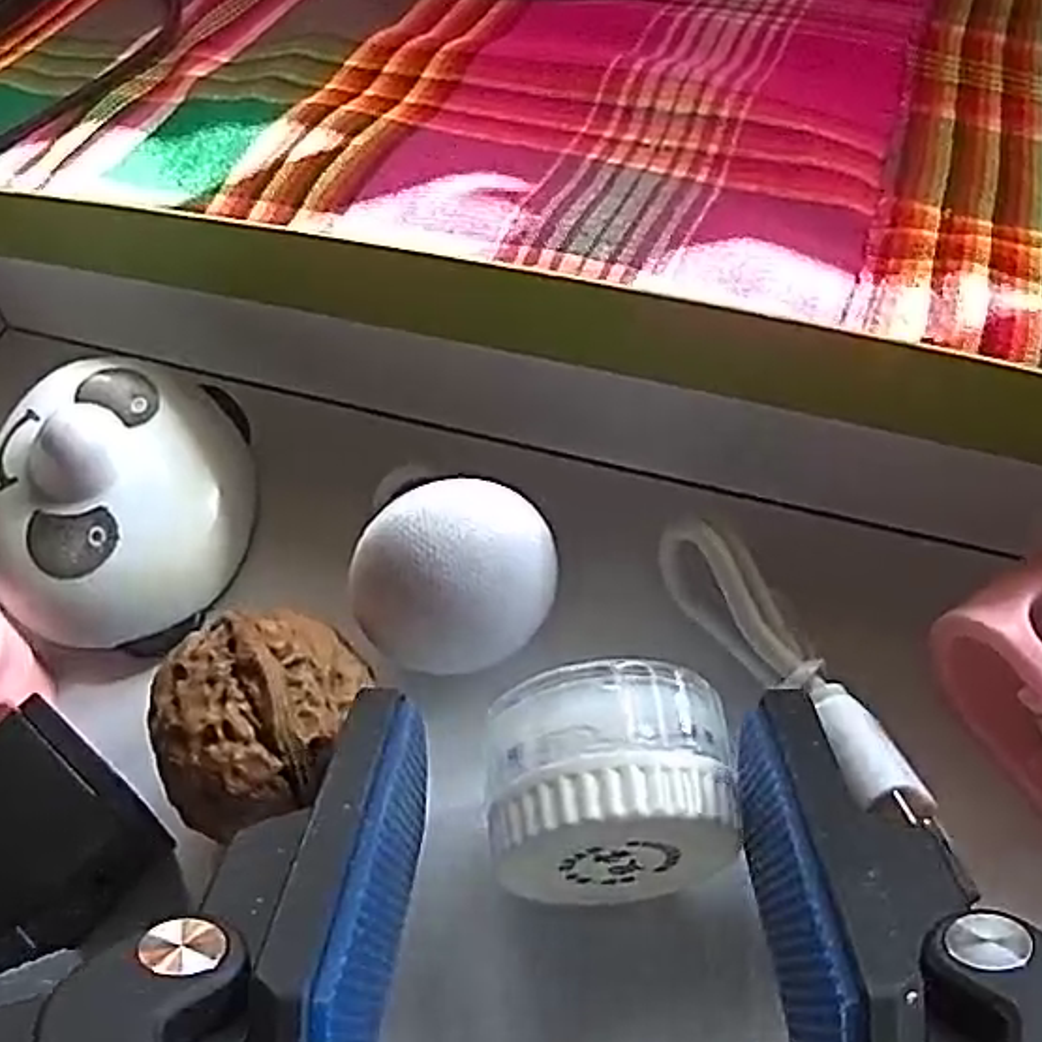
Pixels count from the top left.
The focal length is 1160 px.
From the camera's spot, on which side of the white panda toy at 115,524 should I tell someone to look for the white ball at 453,575, left or right?
Right
If this photo were flipped top-to-bottom, on which side would the white panda toy at 115,524 appear, left or right?
Left
Which way should the gripper drift, right or left, to bump into the brown walnut at 252,744?
Left
If I push the brown walnut at 252,744 from its right side, will it move away from the centre or toward the centre of the photo?
Away from the centre
